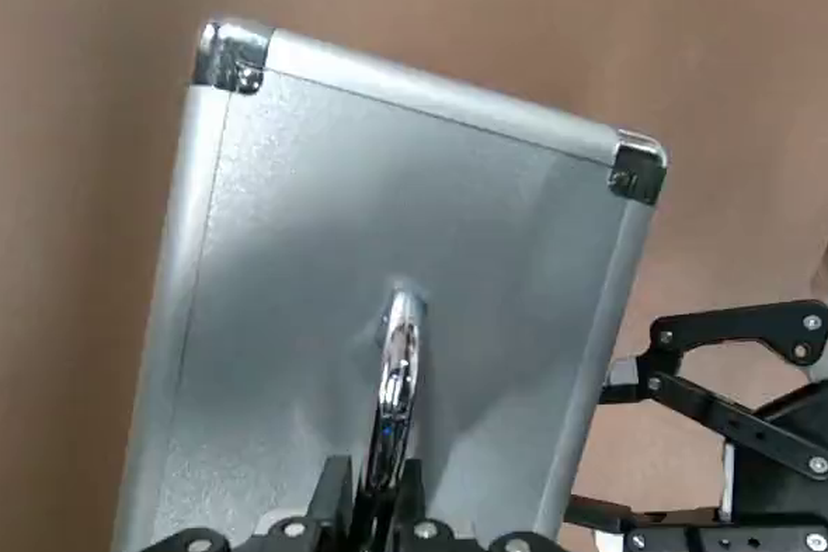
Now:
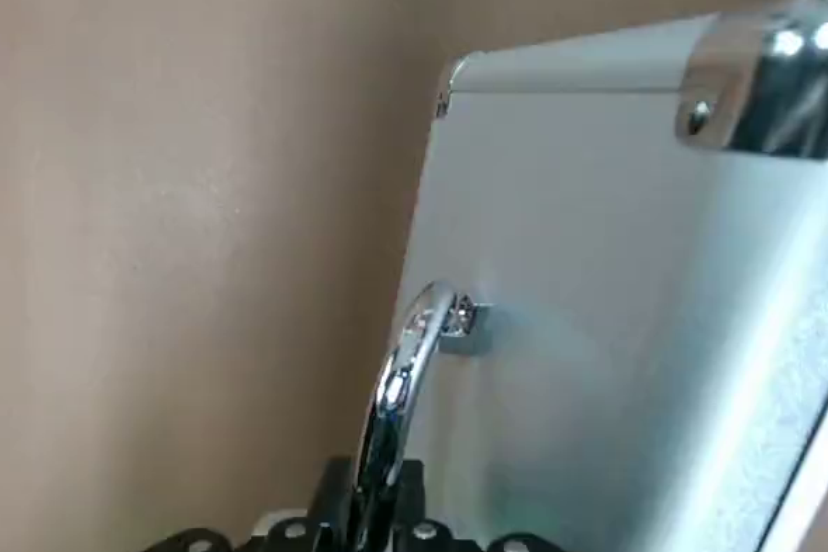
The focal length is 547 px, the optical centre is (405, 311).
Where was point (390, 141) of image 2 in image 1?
[121, 142]
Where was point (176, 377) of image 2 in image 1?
out of view
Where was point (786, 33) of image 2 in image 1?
moved
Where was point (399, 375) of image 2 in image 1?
moved
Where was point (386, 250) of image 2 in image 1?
[123, 268]
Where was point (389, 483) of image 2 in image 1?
on the gripper
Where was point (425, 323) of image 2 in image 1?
moved
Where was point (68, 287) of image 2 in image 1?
out of view
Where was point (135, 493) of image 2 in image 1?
out of view
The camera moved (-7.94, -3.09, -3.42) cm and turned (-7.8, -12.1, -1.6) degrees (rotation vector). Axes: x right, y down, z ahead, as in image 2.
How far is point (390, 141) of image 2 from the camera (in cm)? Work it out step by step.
Match in image 1: (121, 142)
Lens distortion: small
With the camera's turn undone = (121, 142) rotated by (7.8, 12.1, 1.6) degrees = (250, 68)
Shift in x = 250 - 390 = -140 px
Pixels from centre = 250 - 405 = -155 px
Depth = (focal length · move right - pixels from centre · move ahead) / shift = (547 · (-7.94) - (-155) · (-3.42)) / (-140) = (-4343.18 - 530.1) / (-140) = -4873.28 / (-140) = 34.8 cm
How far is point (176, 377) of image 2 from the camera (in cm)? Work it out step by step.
Match in image 1: out of view, so can't triangulate
Depth ≈ 40.5 cm
